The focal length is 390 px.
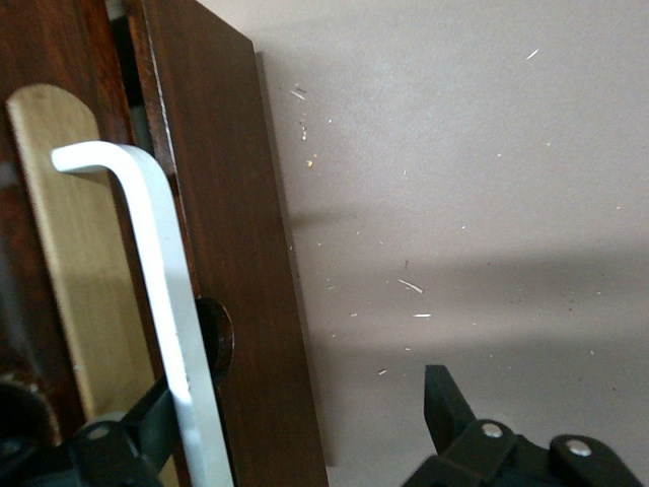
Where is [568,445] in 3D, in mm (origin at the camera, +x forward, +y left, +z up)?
(101, -62, -51)

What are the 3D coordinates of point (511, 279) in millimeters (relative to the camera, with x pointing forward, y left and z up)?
(239, -112, -19)

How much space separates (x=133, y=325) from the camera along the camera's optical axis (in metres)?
0.14

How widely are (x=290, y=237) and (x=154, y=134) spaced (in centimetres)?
12.8

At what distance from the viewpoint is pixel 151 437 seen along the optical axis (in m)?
0.11

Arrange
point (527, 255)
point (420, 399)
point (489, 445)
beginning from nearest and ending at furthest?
1. point (489, 445)
2. point (527, 255)
3. point (420, 399)

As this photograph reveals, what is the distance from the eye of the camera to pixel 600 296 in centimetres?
22.7

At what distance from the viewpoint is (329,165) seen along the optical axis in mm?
260

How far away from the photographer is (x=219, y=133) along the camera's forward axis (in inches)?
7.90

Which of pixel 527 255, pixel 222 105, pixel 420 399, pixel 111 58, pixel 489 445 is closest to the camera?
pixel 489 445

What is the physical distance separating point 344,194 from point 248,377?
0.13m

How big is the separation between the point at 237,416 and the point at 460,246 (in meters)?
0.16

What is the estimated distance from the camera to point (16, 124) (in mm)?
117

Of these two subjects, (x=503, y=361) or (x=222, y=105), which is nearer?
(x=222, y=105)

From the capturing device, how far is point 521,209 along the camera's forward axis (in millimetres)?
232

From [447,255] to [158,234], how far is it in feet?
0.59

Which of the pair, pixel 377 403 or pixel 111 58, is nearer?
pixel 111 58

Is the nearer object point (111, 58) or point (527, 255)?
point (111, 58)

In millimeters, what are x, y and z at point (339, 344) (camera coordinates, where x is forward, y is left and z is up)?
(278, -8, -68)

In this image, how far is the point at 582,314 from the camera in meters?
0.23

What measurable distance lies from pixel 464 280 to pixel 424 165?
0.08 metres

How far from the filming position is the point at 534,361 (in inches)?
9.56

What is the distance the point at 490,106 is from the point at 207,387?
210 mm
